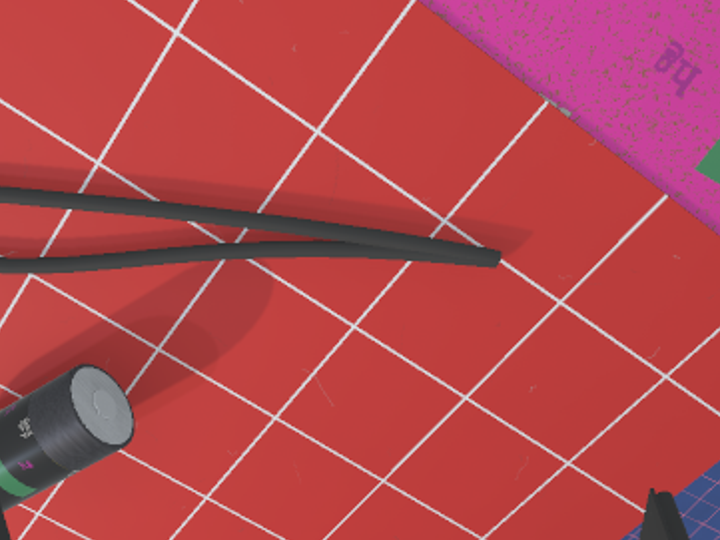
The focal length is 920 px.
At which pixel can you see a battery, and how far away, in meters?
(42, 437), 0.306 meters

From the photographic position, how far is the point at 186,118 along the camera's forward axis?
286 millimetres

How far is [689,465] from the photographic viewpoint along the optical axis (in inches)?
13.45

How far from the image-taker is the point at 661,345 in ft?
1.042

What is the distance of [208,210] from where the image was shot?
0.969 feet

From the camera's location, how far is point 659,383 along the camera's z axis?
32.5 centimetres

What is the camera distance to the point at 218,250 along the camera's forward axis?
30.1cm

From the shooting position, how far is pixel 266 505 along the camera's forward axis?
359mm
